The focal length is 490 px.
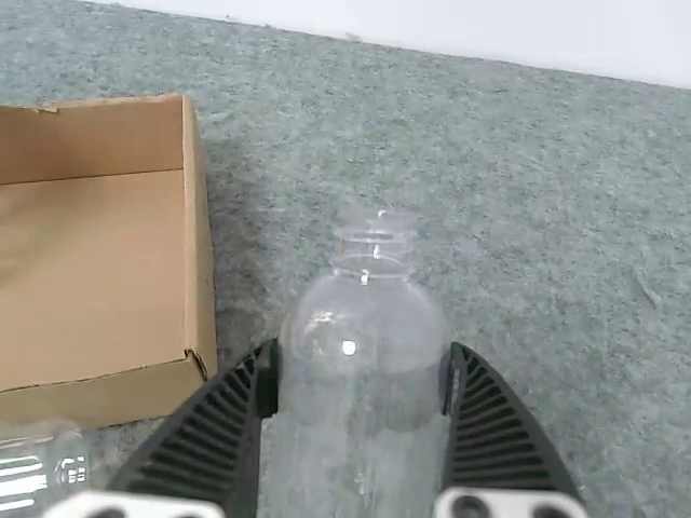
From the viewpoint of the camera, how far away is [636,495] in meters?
0.20

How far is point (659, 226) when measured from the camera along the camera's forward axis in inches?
10.49

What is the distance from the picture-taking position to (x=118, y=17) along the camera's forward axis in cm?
36.2

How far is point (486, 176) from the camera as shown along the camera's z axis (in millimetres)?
280

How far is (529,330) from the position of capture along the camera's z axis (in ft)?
0.77

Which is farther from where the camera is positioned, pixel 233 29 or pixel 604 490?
pixel 233 29

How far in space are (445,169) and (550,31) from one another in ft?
0.47

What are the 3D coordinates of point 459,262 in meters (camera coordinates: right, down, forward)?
(0.061, 0.003, 0.254)

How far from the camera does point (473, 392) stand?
108 millimetres

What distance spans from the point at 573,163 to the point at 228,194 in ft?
0.66

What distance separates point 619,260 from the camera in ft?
0.83

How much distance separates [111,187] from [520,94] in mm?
256

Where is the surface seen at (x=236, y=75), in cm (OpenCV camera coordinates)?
(-6.8, -11.9, 31.9)

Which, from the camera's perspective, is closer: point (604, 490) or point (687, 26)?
point (604, 490)

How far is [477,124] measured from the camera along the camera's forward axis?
11.87 inches

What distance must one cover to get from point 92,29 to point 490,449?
0.39 meters

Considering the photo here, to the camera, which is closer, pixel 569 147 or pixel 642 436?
pixel 642 436

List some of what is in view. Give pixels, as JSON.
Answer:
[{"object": "open bottle", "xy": [373, 325]}, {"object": "box", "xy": [97, 271]}]
